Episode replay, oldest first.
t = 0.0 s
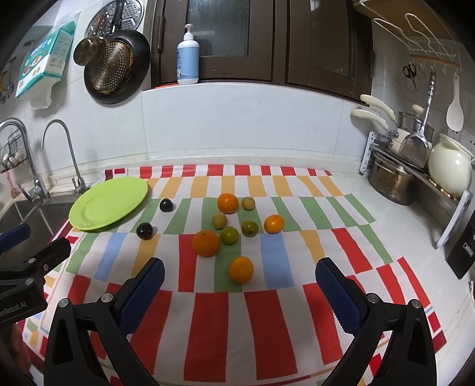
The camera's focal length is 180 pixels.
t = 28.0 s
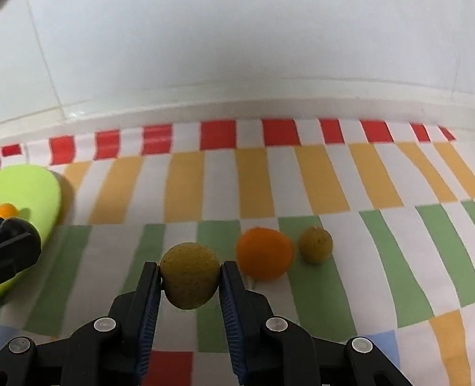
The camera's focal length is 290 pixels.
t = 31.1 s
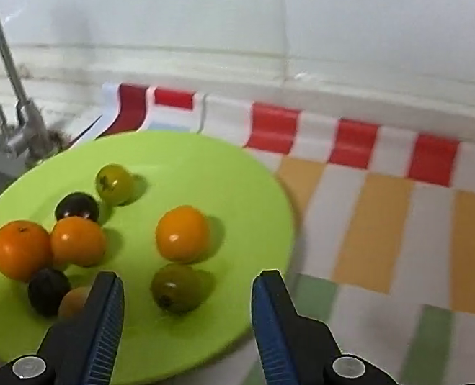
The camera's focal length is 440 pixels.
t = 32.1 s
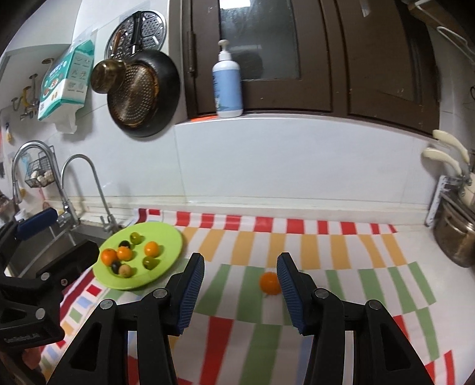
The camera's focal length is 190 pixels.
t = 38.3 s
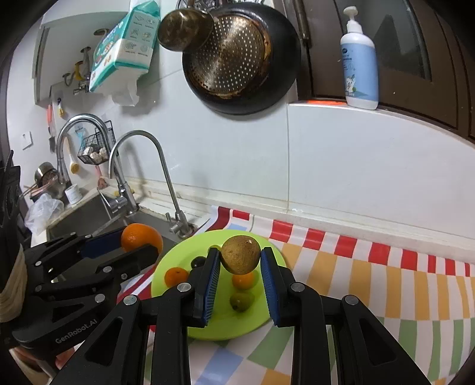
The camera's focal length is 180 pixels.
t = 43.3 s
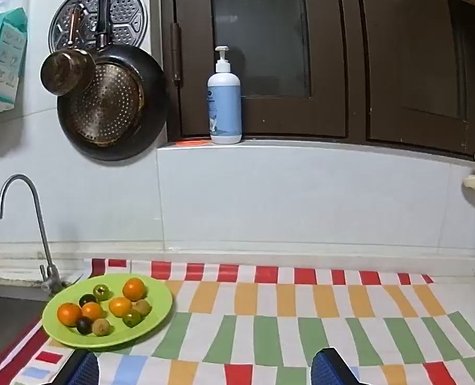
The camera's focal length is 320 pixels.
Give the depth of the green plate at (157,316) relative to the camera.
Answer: ~45 cm
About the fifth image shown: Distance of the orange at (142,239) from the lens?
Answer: ~14 cm
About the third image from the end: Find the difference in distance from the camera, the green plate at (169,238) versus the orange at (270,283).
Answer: ~15 cm
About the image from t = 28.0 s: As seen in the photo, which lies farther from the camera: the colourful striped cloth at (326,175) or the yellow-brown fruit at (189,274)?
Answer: The colourful striped cloth
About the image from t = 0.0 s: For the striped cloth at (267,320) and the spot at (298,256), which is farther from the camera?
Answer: The spot at (298,256)
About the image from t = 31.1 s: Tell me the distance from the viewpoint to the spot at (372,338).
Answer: ~23 cm
